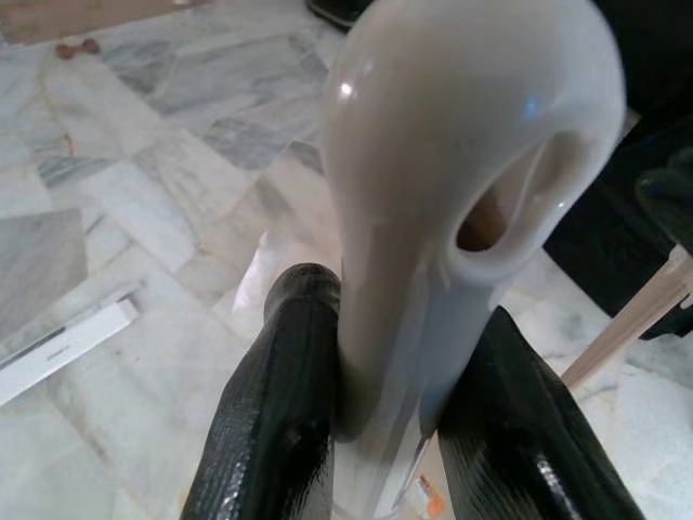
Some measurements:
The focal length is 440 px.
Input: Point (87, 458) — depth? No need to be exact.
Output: 0.74 m.
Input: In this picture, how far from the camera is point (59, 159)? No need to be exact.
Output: 1.05 m.
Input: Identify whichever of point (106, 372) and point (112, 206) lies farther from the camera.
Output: Point (112, 206).
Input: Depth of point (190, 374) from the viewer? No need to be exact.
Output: 0.83 m.
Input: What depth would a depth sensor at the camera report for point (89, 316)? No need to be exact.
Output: 0.86 m.
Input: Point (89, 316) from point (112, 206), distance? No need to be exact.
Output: 0.27 m.
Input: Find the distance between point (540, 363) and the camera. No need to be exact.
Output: 0.07 m.
